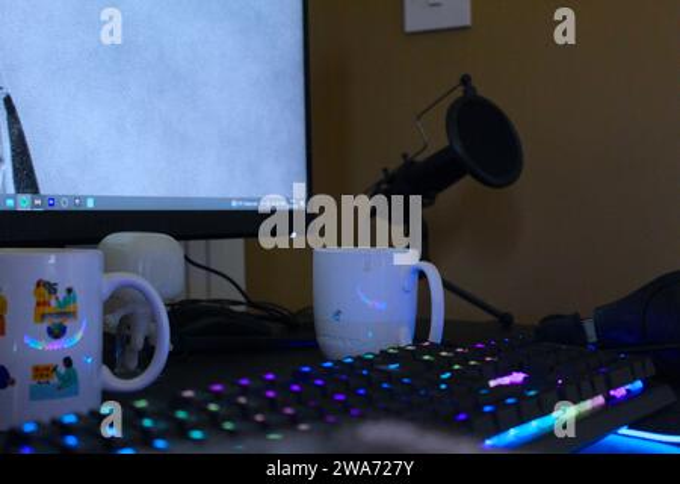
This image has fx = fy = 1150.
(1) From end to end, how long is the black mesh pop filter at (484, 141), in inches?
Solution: 4.0
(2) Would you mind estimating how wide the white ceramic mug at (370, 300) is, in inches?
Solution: 4.1
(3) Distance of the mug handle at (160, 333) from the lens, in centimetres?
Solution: 79.7
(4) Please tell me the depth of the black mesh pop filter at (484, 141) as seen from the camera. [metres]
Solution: 1.191
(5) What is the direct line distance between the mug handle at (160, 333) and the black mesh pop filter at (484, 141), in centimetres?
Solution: 50.7
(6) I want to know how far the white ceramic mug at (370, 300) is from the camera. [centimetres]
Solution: 93.2
